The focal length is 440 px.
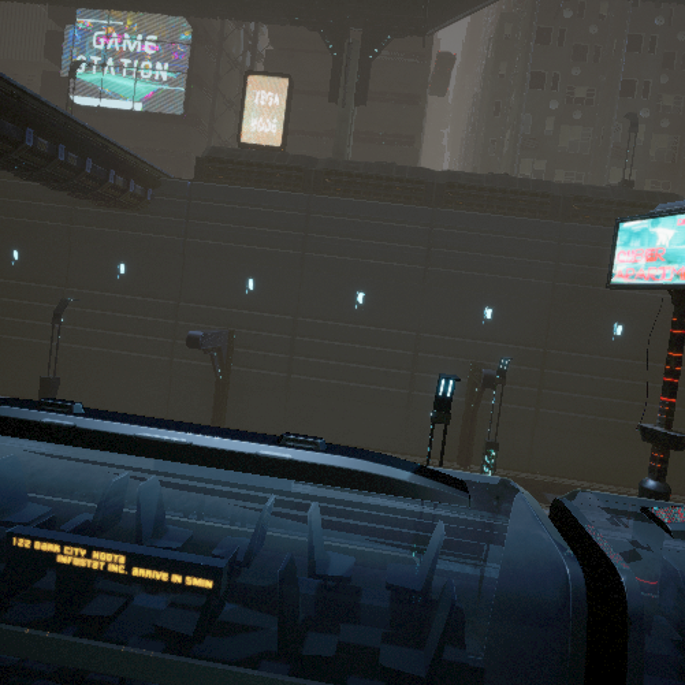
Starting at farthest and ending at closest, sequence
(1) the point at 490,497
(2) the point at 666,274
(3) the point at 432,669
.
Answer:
(1) the point at 490,497, (2) the point at 666,274, (3) the point at 432,669

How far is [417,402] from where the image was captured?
20.9 m

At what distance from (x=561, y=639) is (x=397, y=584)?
1956mm

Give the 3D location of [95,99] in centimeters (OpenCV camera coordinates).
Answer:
(-1824, -1817, 3351)

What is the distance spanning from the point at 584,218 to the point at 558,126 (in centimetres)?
1250

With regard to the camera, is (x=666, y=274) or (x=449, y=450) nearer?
(x=666, y=274)

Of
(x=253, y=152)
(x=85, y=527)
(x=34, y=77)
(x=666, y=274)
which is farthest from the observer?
(x=34, y=77)

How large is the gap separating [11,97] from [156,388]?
13338 mm

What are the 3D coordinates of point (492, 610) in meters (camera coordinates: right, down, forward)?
(2.03, 3.57, 5.84)

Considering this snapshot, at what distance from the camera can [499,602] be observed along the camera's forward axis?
5.57 metres

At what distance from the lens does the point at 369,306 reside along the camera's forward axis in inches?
833

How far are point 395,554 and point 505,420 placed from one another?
16.1 metres

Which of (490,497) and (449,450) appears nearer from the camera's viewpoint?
(490,497)

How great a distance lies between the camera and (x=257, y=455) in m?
4.60

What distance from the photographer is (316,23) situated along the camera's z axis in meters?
24.2

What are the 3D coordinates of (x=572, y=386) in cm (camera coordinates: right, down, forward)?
(1079, 203, 1973)

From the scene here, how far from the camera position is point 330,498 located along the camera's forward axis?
616 inches

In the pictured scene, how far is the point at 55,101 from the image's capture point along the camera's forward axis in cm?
3499

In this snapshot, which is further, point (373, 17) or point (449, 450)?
point (373, 17)

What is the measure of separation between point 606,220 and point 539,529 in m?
20.0

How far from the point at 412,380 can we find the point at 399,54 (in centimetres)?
2548

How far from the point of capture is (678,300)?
320 inches

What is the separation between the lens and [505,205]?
794 inches
